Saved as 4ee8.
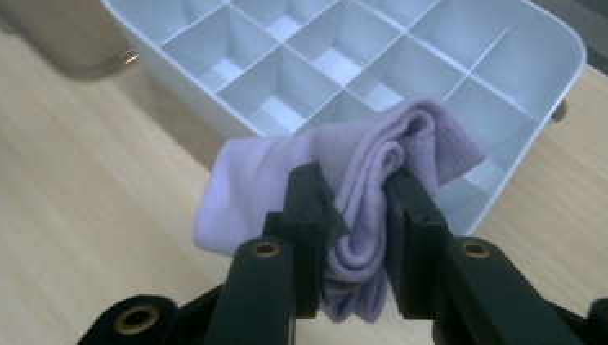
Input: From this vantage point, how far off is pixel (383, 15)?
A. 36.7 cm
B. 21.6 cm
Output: A
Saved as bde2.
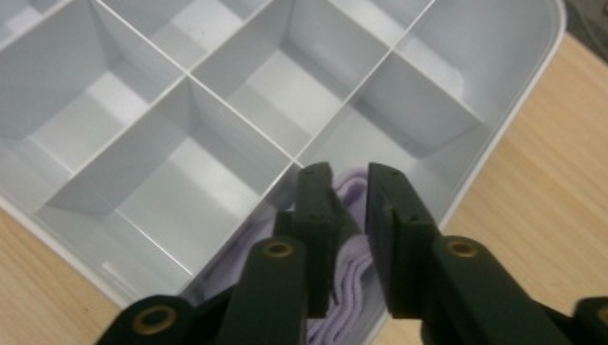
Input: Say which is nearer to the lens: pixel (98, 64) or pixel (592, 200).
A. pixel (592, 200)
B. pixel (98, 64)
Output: B
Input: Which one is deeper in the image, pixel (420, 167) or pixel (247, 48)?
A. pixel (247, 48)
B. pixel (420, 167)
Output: B
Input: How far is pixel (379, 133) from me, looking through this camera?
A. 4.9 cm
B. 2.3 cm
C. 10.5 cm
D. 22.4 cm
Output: D
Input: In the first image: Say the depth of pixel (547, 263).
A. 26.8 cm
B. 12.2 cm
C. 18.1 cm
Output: A
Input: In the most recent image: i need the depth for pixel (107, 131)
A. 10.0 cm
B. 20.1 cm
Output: B
